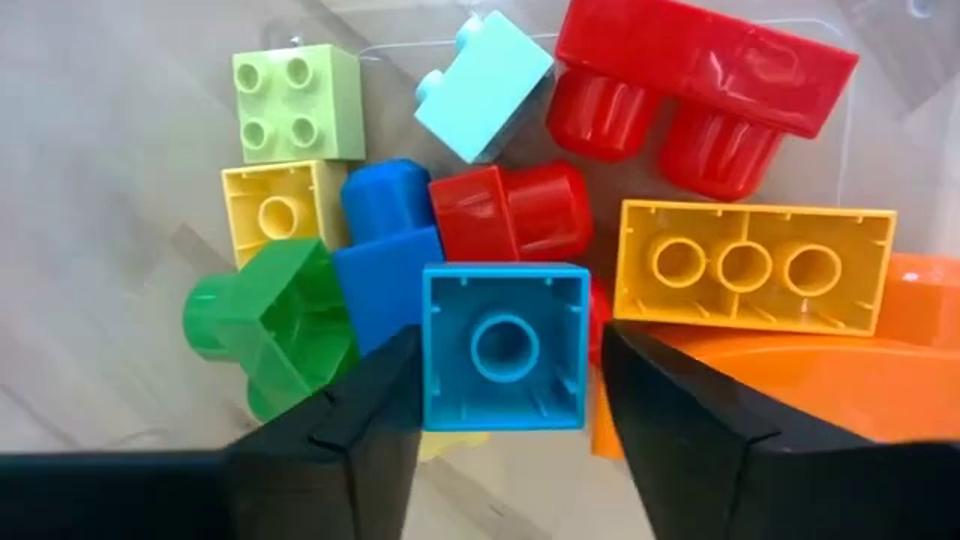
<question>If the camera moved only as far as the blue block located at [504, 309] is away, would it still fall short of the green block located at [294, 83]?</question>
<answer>Yes.</answer>
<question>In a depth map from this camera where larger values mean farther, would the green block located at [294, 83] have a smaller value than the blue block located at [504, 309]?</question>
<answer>No.</answer>
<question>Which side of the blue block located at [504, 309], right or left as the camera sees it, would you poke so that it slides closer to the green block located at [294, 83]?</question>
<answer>Right.</answer>
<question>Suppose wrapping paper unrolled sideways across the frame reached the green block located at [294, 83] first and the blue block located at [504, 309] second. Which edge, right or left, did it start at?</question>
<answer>Left.</answer>
